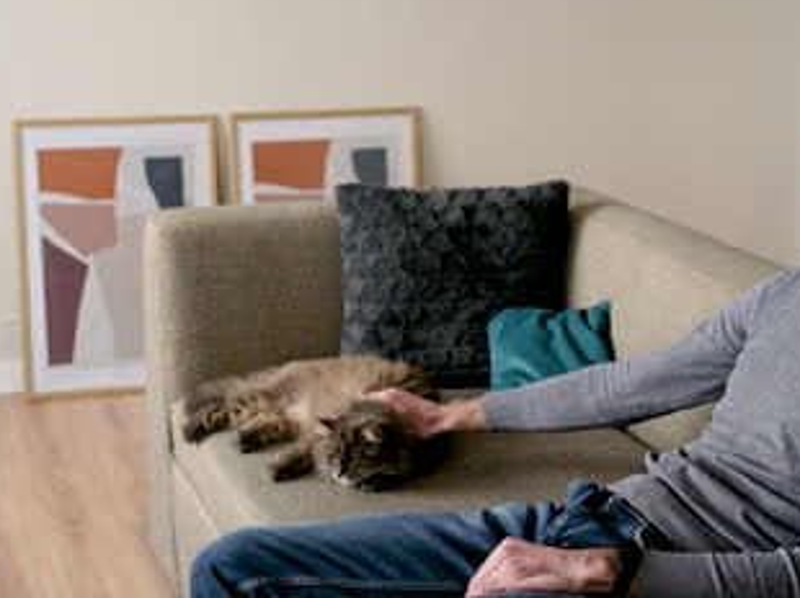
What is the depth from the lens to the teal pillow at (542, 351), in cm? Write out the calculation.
Edge pixels: (487, 350), (611, 342)
Real size across the view ≈ 24.9 cm
Size in pixels = √((611 - 487)² + (350 - 342)²) = 124 px
Focal length ≈ 1690 px
Depth = focal length × real size / size in pixels = 1690 × 24.9 / 124 = 339.4 cm
